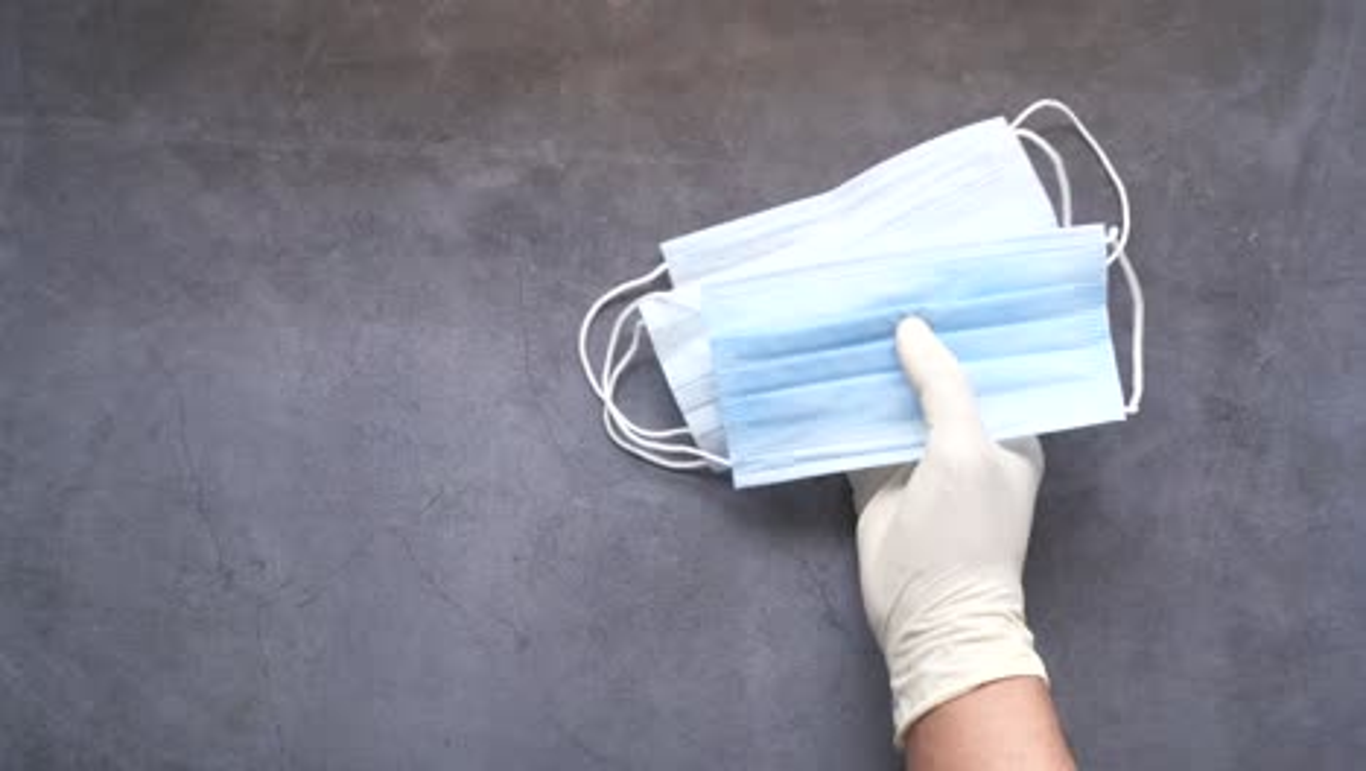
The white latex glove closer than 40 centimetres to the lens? no
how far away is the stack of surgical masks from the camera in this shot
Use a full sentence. The z-distance from the camera to the stack of surgical masks is 79.5 centimetres.
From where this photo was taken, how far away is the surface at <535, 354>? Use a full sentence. By my estimate, the surface at <535, 354> is 85.1 centimetres from the camera.
